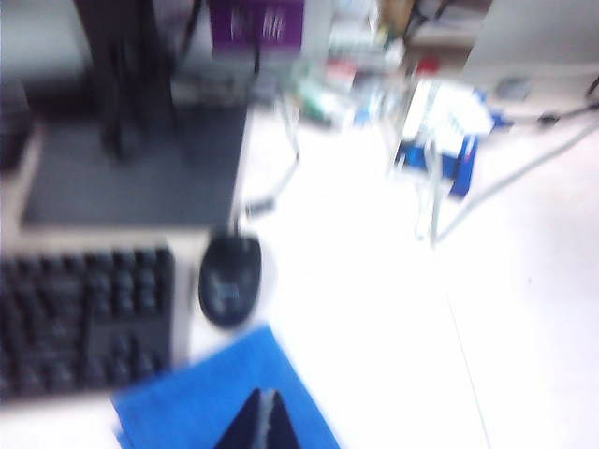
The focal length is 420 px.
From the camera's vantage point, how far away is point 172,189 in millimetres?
487

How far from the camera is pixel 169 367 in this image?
36.9cm

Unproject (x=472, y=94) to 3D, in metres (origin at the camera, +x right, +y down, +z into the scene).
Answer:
(0.227, -0.181, 0.588)

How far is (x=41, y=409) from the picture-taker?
360 mm

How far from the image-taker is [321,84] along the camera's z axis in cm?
58.8

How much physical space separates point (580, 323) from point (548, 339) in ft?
0.149

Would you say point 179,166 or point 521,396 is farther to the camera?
point 179,166

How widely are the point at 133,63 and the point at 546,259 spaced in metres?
0.506

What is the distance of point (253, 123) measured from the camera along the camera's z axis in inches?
22.58

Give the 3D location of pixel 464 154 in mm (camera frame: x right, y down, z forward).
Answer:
(199, -90, 539)

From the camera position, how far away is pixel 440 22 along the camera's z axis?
0.594 meters

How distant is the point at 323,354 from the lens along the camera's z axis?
406 millimetres

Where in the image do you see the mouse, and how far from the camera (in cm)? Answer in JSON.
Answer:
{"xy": [230, 278], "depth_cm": 40.5}

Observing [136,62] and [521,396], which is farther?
[136,62]

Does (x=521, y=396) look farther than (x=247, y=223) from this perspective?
No

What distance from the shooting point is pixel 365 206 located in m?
0.509

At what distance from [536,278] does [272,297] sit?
29.2 centimetres

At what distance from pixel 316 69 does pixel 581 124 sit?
395mm
